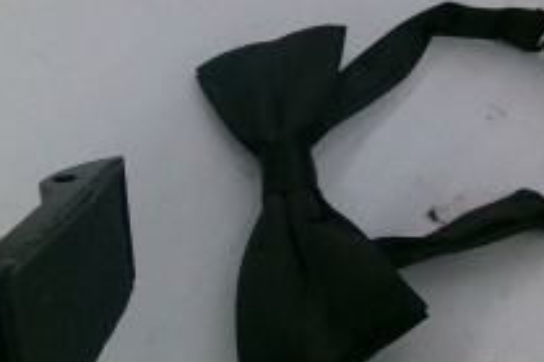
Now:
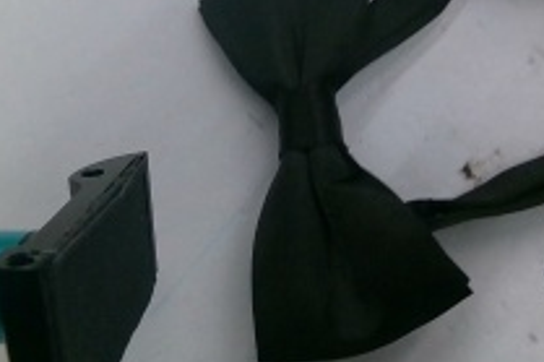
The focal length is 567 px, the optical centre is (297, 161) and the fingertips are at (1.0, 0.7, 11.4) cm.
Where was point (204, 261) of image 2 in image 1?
[196, 295]
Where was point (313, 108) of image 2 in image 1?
[291, 158]
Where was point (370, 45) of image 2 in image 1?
[344, 105]
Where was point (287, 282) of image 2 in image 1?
[266, 309]
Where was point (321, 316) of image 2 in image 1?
[296, 340]
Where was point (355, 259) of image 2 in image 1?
[326, 288]
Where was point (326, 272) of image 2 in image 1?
[301, 300]
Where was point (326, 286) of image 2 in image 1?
[301, 313]
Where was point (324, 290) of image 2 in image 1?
[298, 316]
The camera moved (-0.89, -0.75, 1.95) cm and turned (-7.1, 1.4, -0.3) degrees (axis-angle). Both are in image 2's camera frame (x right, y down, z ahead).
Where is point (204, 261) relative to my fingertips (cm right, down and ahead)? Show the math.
Match in image 1: (196, 295)
Lens distortion: small
Without the rotation = (196, 295) rotated by (7.1, -1.4, 0.3) degrees = (183, 222)
Parallax in y = 222 - 261 = -39 px
Pixels from centre = 222 - 161 = 61 px
Depth = (focal length * move down - pixels from centre * move ahead) / parallax = (567 * (-0.75) - 61 * 1.95) / (-39) = (-425.25 - 118.95) / (-39) = -544.2 / (-39) = 14.0 cm
Right of the camera = (x - centre x) * depth / focal length = (204 - 297) * 14.0 / 567 = -2.3 cm
Down from the camera = (y - centre y) * depth / focal length = (261 - 161) * 14.0 / 567 = 2.5 cm
Offset = (right, down, depth) - fingertips = (-2.3, 2.5, 14.0) - (1.0, 0.7, 11.4) = (-3.3, 1.8, 2.6) cm
Is that point where the fingertips would close? no
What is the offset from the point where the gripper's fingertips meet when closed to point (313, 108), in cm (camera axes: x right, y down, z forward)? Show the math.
Match in image 1: (291, 158)
Lens distortion: small
Without the rotation = (291, 158) rotated by (7.1, -1.4, 0.3) degrees = (277, 87)
Parallax in x = 277 - 313 = -36 px
Pixels from centre = 277 - 297 = -20 px
Depth = (focal length * move right - pixels from centre * move ahead) / parallax = (567 * (-0.89) - (-20) * 1.95) / (-36) = (-504.63 - (-39)) / (-36) = -465.63 / (-36) = 12.9 cm
Right of the camera = (x - centre x) * depth / focal length = (313 - 297) * 12.9 / 567 = 0.4 cm
Down from the camera = (y - centre y) * depth / focal length = (108 - 161) * 12.9 / 567 = -1.2 cm
Offset = (right, down, depth) - fingertips = (0.4, -1.2, 12.9) - (1.0, 0.7, 11.4) = (-0.6, -1.9, 1.5) cm
Is that point where the fingertips would close? no
